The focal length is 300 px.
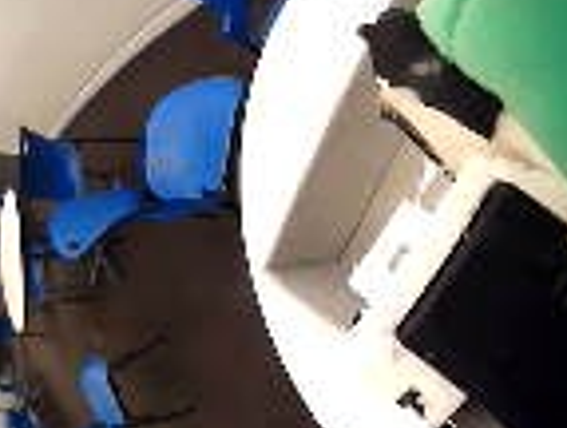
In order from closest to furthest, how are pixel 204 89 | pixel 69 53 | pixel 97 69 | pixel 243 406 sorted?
pixel 204 89, pixel 243 406, pixel 69 53, pixel 97 69

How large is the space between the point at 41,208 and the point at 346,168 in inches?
160.07

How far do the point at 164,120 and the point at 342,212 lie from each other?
1.015 m

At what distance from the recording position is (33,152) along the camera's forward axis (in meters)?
1.269

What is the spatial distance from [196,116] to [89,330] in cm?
248.7

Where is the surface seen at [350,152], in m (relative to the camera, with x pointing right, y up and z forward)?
(0.057, 0.054, 0.252)

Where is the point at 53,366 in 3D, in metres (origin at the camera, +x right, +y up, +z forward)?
(-3.134, -1.869, 3.002)

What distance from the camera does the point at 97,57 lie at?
231.2 cm

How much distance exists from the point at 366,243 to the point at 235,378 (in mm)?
1452

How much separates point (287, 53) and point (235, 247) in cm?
120.8

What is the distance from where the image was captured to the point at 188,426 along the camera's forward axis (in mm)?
1618

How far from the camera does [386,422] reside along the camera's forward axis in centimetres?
30.4

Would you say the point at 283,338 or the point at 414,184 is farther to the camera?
the point at 283,338

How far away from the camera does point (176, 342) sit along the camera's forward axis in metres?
1.710

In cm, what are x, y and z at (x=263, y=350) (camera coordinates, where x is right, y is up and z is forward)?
(-10.4, -68.1, 138.2)

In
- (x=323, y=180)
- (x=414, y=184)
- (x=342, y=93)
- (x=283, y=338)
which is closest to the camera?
(x=342, y=93)

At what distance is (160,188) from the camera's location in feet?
3.515

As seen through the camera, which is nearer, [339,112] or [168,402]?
[339,112]

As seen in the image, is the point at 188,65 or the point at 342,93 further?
the point at 188,65

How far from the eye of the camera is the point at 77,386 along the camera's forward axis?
257.7cm

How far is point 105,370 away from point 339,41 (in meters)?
1.774

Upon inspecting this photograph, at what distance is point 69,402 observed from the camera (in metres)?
2.761

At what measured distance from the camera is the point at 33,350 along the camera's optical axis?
3514mm
